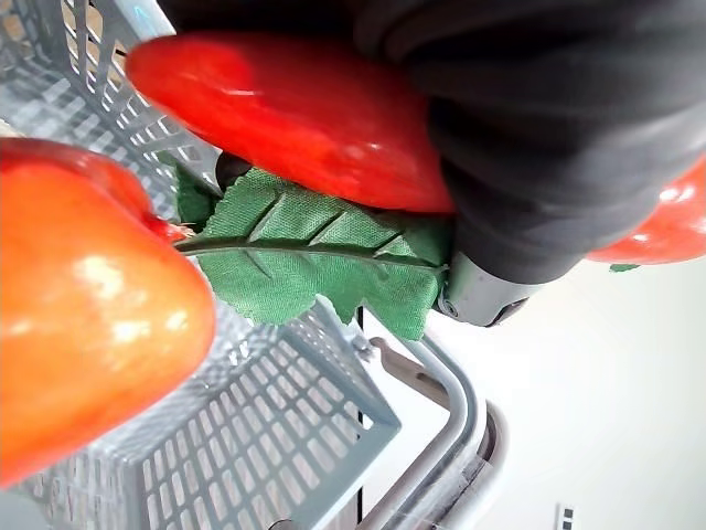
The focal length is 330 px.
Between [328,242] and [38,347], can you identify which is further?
[328,242]

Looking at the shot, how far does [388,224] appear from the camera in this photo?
8.6cm

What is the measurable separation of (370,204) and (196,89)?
0.049 metres

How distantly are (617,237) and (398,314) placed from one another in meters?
0.053

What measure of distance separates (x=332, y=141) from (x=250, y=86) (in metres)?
0.024

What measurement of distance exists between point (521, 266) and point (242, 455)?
0.349m

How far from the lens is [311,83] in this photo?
79 mm

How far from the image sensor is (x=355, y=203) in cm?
8.7

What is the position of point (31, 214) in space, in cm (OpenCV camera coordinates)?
(-6.9, -1.2, 6.9)

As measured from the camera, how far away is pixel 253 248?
0.313 feet

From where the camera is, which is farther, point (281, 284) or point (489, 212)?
point (281, 284)

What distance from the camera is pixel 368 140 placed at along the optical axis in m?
0.077

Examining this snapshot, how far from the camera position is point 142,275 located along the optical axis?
0.255ft

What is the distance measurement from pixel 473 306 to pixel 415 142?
0.145 feet

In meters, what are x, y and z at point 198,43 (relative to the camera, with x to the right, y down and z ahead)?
(-0.038, -0.053, 0.077)

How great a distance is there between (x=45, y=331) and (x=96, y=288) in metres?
0.012

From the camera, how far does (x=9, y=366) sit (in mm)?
63

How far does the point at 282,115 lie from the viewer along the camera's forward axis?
0.080 meters

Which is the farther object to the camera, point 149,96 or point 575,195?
point 149,96

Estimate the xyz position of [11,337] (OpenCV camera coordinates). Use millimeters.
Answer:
(-67, 12, 63)

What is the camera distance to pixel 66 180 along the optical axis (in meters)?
0.075
